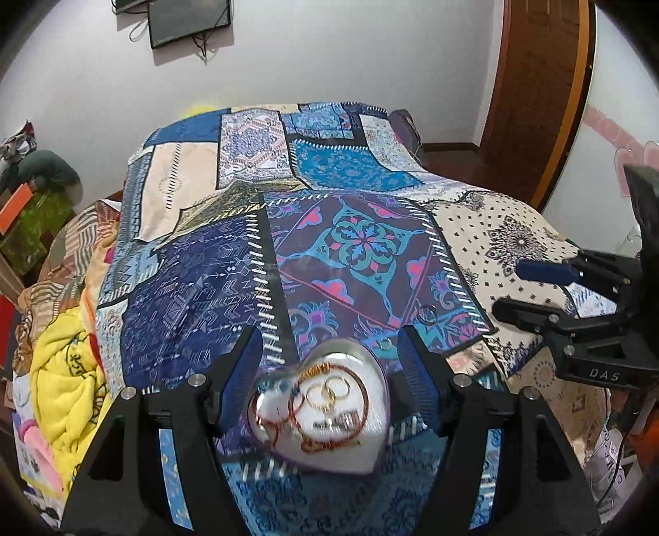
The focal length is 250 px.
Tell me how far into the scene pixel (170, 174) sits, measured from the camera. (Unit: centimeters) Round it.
I'd estimate 45 centimeters.
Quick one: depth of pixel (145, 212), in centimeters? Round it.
The camera is 38 centimeters from pixel (145, 212).
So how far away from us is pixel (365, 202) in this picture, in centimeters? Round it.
Approximately 32 centimeters.
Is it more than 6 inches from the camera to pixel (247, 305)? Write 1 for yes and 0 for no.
1
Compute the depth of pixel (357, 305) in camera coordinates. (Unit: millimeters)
Roughly 231 millimeters from the viewpoint.
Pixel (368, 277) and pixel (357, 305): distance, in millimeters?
Just about 31 millimeters.
